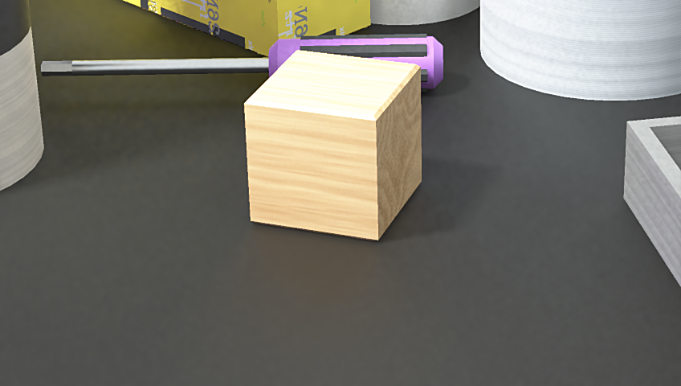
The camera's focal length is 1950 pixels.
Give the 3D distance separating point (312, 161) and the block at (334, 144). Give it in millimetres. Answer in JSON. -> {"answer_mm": 9}
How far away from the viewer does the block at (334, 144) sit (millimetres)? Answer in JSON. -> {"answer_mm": 520}
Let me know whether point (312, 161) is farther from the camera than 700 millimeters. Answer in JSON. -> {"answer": false}
